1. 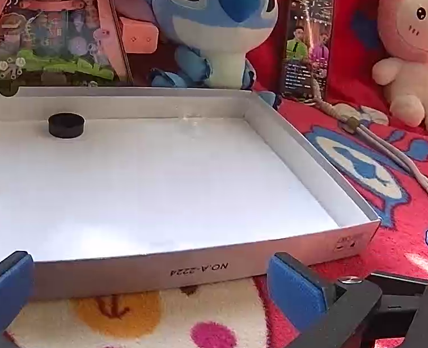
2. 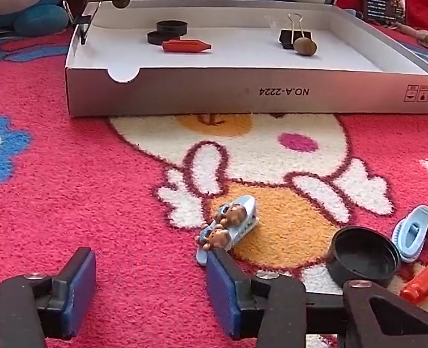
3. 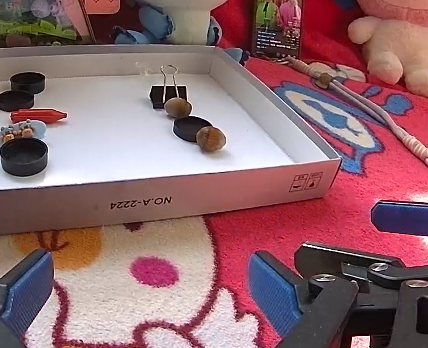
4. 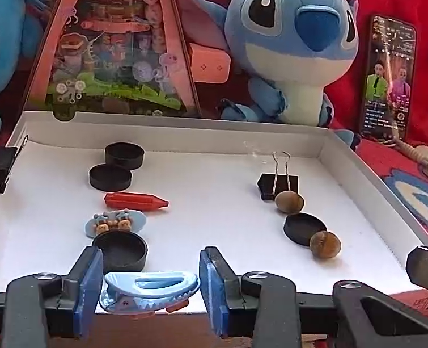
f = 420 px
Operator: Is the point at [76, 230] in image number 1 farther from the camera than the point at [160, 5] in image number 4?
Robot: No
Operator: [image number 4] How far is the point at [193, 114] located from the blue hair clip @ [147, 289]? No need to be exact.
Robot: 28 centimetres
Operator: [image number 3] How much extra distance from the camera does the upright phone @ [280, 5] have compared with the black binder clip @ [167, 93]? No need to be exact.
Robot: 18 centimetres
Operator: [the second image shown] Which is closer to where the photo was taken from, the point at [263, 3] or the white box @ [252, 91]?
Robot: The white box @ [252, 91]
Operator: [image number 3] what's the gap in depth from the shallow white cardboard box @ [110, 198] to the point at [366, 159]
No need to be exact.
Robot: 15 centimetres
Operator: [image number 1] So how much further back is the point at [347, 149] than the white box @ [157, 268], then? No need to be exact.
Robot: 24 centimetres
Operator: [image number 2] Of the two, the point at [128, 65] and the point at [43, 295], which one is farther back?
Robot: The point at [128, 65]
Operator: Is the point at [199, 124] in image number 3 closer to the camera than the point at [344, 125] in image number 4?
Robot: Yes
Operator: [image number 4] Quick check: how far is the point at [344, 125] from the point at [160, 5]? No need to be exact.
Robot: 29 centimetres
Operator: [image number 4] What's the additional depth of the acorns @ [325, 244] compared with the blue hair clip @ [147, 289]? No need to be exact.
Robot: 15 centimetres
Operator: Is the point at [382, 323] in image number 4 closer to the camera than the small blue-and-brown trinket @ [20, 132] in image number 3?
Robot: Yes
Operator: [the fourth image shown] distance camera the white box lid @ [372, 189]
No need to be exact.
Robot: 35 centimetres
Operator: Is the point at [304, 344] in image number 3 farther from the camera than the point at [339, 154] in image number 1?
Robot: No
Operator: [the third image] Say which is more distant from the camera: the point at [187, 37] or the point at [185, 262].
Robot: The point at [187, 37]
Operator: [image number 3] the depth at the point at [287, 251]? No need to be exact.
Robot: 26 centimetres
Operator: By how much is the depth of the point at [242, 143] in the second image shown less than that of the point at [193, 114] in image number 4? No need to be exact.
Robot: 14 centimetres
